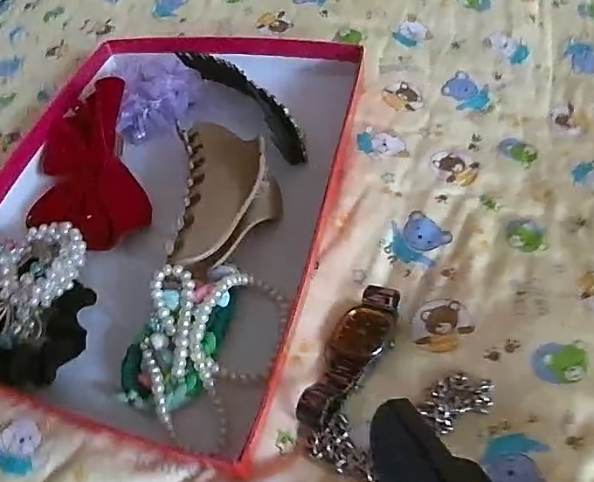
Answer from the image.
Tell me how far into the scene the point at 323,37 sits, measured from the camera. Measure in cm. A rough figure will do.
40 centimetres.

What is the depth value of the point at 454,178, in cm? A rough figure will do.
The camera is 31 centimetres from the point at 454,178.

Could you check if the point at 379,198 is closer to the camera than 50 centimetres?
Yes

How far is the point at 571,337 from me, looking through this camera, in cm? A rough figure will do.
Somewhere near 23 centimetres.

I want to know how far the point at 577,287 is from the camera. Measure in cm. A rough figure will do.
I'd say 25 centimetres.

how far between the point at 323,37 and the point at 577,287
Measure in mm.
Somewhere around 263 millimetres.

